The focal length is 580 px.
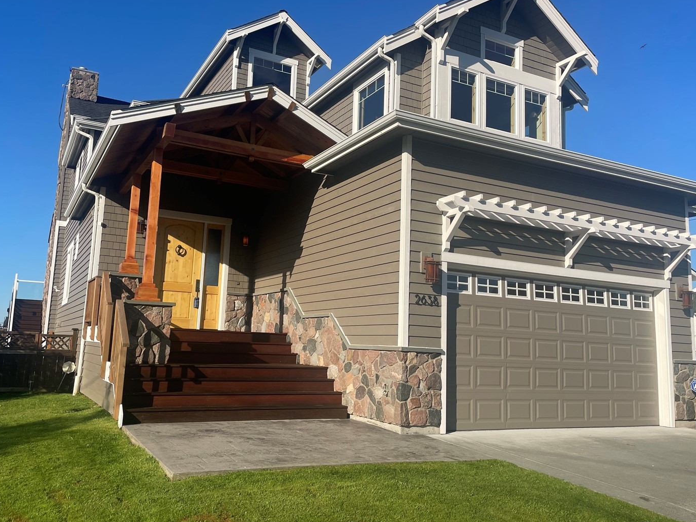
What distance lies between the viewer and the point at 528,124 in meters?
10.9

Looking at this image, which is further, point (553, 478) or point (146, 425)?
point (146, 425)

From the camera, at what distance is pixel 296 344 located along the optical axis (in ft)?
32.1

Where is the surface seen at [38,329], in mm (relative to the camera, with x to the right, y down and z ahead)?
(-12862, 2845, 23619)

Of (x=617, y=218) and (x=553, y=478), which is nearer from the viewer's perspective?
(x=553, y=478)

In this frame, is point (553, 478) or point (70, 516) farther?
point (553, 478)

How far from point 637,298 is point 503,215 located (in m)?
3.41

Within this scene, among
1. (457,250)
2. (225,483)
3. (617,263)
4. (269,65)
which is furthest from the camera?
(269,65)

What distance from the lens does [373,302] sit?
7.92m

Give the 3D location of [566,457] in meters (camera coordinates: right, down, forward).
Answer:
(2.37, 2.14, 6.40)

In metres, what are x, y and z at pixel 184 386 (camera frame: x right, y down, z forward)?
(-2.11, 1.61, 7.39)

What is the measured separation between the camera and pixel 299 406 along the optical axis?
785 cm

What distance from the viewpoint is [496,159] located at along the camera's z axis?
28.0ft

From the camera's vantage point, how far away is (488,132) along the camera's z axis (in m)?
8.04

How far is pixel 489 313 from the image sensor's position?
27.1 ft

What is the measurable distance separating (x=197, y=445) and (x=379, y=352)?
2828 mm

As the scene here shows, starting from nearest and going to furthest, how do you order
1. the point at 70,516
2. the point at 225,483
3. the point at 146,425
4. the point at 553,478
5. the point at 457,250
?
the point at 70,516, the point at 225,483, the point at 553,478, the point at 146,425, the point at 457,250

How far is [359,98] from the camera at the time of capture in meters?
11.1

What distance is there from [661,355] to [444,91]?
570 centimetres

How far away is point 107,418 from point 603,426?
720 cm

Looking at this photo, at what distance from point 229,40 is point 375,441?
9501mm

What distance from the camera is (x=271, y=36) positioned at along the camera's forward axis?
42.3 ft

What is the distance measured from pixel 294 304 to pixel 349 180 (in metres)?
2.50
